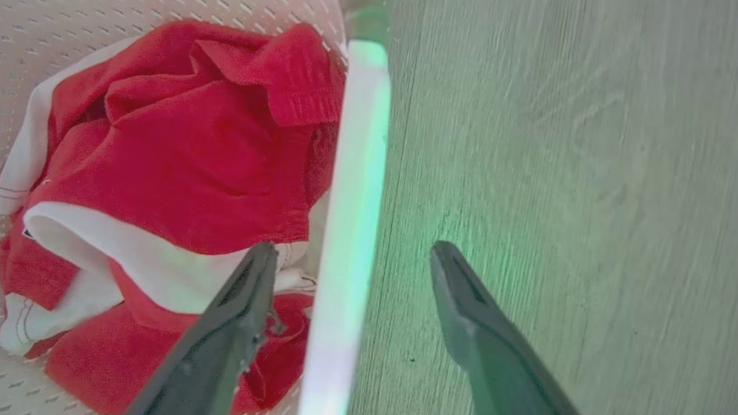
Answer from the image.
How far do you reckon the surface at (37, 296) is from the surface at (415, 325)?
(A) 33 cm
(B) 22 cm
B
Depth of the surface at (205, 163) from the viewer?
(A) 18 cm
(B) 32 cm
A
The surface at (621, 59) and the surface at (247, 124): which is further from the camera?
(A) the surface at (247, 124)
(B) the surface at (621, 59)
B
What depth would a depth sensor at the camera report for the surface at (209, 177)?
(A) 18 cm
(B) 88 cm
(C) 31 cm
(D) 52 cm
A
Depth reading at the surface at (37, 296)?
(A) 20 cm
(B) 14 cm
A
